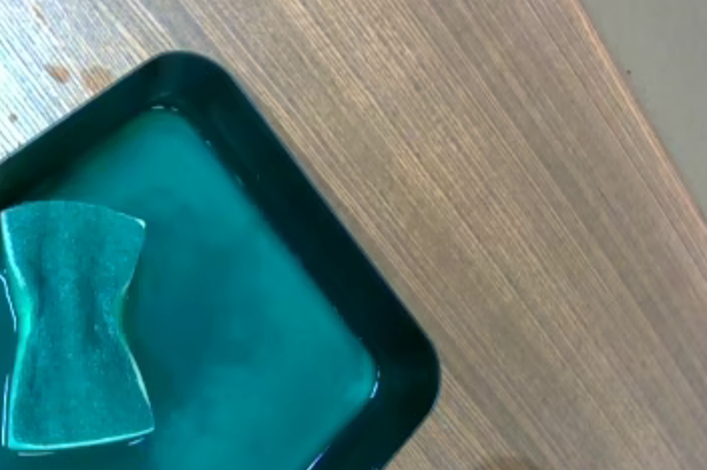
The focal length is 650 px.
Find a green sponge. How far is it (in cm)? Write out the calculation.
Pixel: (73, 242)
Edges: (75, 203), (79, 444)
Span in the image = sqrt((79 - 75)^2 + (444 - 203)^2) = 241 px
Real span ≈ 8.7 cm
Distance = focal length * real span / span in the image = 650 * 8.7 / 241 = 23.5 cm
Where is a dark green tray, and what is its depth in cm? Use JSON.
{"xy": [179, 81], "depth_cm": 27.2}
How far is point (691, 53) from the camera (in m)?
0.390
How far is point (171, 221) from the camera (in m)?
0.286
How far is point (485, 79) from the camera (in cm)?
37.8
